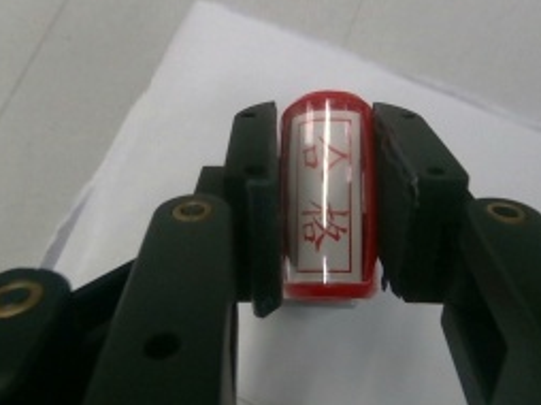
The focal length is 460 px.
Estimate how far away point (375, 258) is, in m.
0.10
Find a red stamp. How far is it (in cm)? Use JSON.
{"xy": [326, 192], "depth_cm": 10.3}
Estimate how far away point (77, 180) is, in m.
0.14
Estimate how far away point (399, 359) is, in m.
0.13
